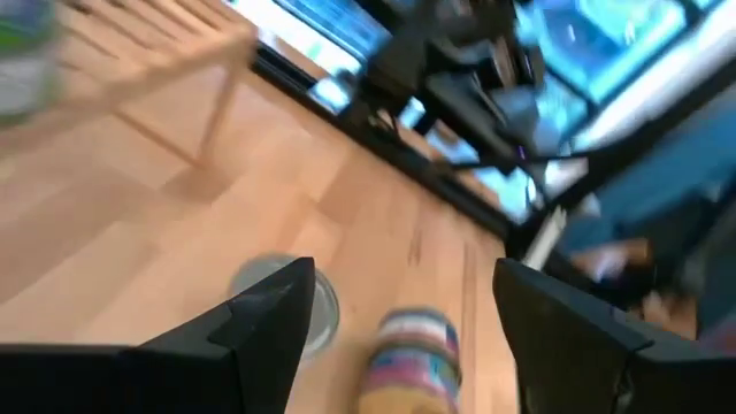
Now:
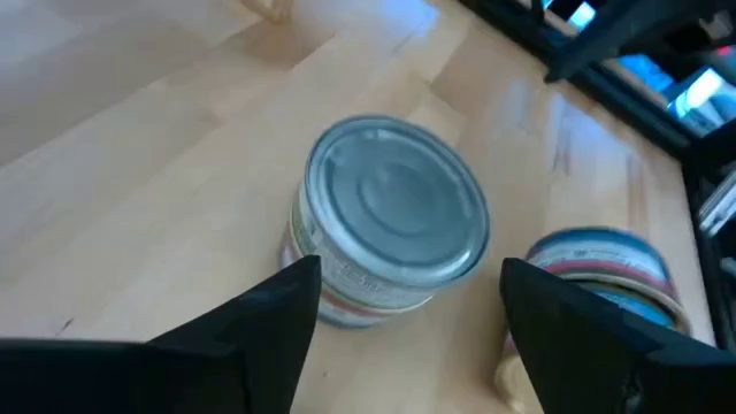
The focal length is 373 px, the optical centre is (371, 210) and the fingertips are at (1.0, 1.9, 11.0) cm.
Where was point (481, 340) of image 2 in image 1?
[345, 386]
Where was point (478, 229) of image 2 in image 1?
[333, 319]
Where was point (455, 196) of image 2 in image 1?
[319, 301]
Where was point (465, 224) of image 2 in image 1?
[325, 317]
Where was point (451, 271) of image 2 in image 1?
[319, 346]
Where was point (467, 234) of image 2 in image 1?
[326, 322]
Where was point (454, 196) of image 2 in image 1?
[318, 301]
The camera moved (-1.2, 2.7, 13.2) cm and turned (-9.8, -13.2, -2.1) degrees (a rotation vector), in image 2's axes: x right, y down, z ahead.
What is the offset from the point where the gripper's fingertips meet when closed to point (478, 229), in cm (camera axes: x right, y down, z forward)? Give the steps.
In image 1: (333, 319)
Lens distortion: small
Corrected for the turn = (333, 319) rotated by (9.8, 13.2, 2.1) degrees = (417, 252)
Disparity in x = 417 − 478 = -61 px
Pixels from centre = 417 − 371 = 46 px
Depth = (focal length × move right − pixels from centre × move ahead) / disparity = (373 × (-1.2) − 46 × 13.2) / (-61) = (-447.6 − 607.2) / (-61) = -1054.8 / (-61) = 17.3 cm
Right of the camera = (x − centre x) × depth / focal length = (478 − 371) × 17.3 / 373 = 5.0 cm
Down from the camera = (y − centre y) × depth / focal length = (229 − 210) × 17.3 / 373 = 0.9 cm
Offset = (right, down, depth) − fingertips = (5.0, 0.9, 17.3) − (1.0, 1.9, 11.0) = (4.0, -1.0, 6.3) cm
If I closed now, would that point be between the fingertips? no
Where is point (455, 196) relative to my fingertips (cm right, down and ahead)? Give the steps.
In image 1: (319, 301)
Lens distortion: small
Corrected for the turn = (319, 301) rotated by (9.8, 13.2, 2.1) degrees = (404, 235)
Disparity in x = 404 − 455 = -51 px
Pixels from centre = 404 − 371 = 33 px
Depth = (focal length × move right − pixels from centre × move ahead) / disparity = (373 × (-1.2) − 33 × 13.2) / (-51) = (-447.6 − 435.6) / (-51) = -883.2 / (-51) = 17.3 cm
Right of the camera = (x − centre x) × depth / focal length = (455 − 371) × 17.3 / 373 = 3.9 cm
Down from the camera = (y − centre y) × depth / focal length = (196 − 210) × 17.3 / 373 = -0.6 cm
Offset = (right, down, depth) − fingertips = (3.9, -0.6, 17.3) − (1.0, 1.9, 11.0) = (2.9, -2.5, 6.3) cm
If I closed now, would that point be between the fingertips? no
